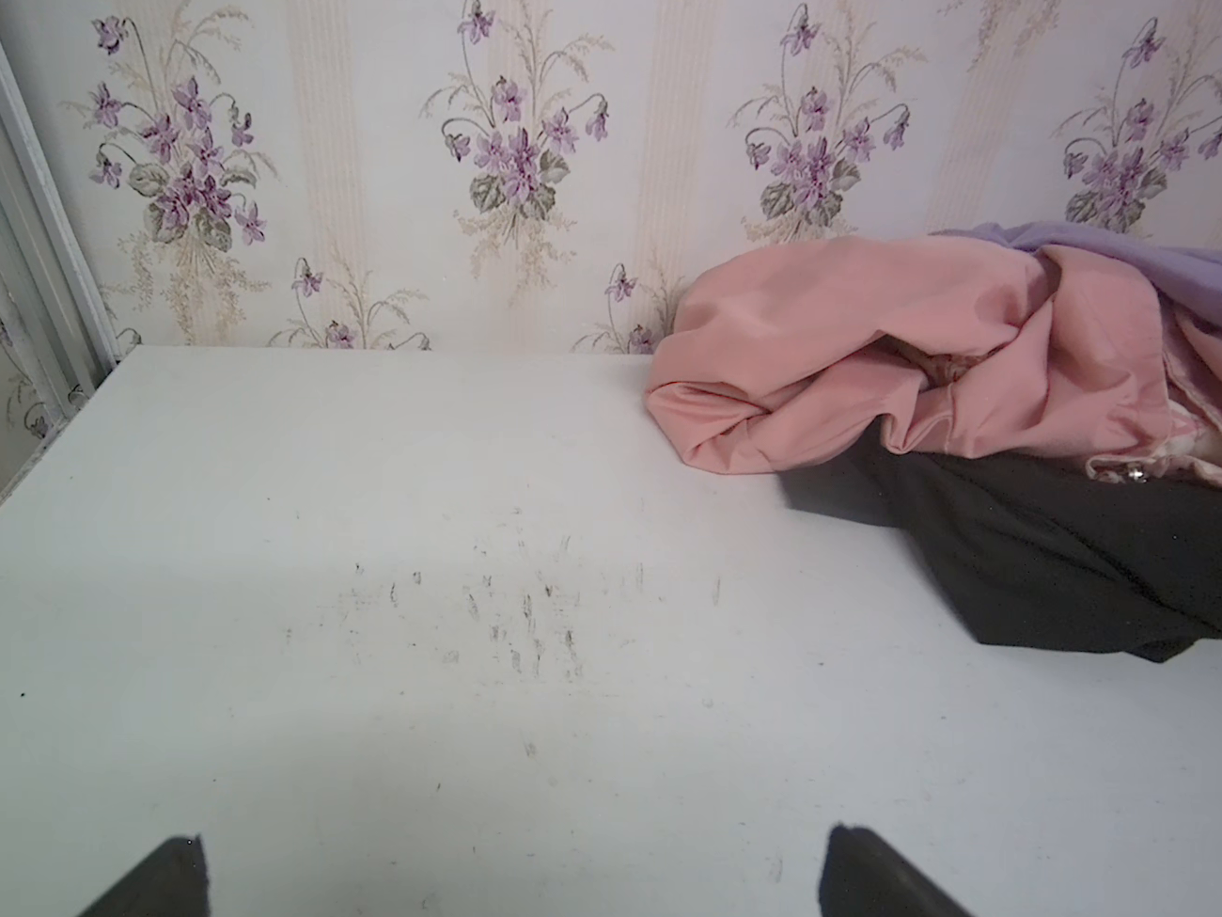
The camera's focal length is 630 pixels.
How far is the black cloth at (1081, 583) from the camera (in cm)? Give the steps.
Actual size ≈ 7.6 cm
Opposite edges: (1070, 650), (1098, 482)
Apparent size = √((1098 - 1070)² + (650 - 482)²) = 170 px
Depth = focal length × actual size / apparent size = 630 × 7.6 / 170 = 28.2 cm
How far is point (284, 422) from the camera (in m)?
0.402
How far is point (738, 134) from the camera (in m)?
0.443
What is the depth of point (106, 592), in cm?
29.6
